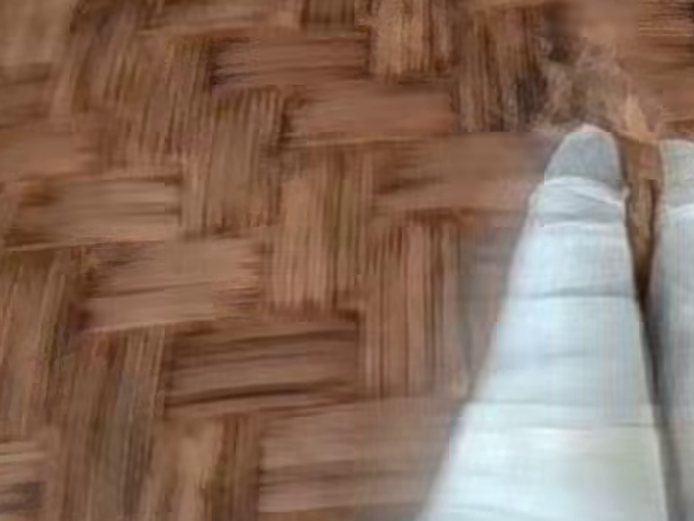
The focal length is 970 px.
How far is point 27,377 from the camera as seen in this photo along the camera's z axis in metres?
0.139

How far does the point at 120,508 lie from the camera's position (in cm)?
12.7

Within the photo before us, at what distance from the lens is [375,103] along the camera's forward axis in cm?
15.2

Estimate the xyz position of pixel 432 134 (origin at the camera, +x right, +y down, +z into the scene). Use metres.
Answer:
(0.013, -0.019, 0.146)

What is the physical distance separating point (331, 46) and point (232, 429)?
67mm

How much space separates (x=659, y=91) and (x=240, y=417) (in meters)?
0.077

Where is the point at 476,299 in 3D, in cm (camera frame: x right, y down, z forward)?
(1.8, 0.5, 13.1)

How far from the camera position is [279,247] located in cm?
14.1

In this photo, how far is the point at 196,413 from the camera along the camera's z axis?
13.1cm

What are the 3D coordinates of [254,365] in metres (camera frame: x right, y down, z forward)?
(-0.011, 0.014, 0.132)

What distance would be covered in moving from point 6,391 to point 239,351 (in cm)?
3.1

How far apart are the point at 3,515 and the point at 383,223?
0.060m

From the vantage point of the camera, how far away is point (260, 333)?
0.134 meters

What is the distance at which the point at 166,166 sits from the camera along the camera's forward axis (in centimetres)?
15.3

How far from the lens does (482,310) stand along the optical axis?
0.429 feet

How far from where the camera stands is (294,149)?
0.150 m
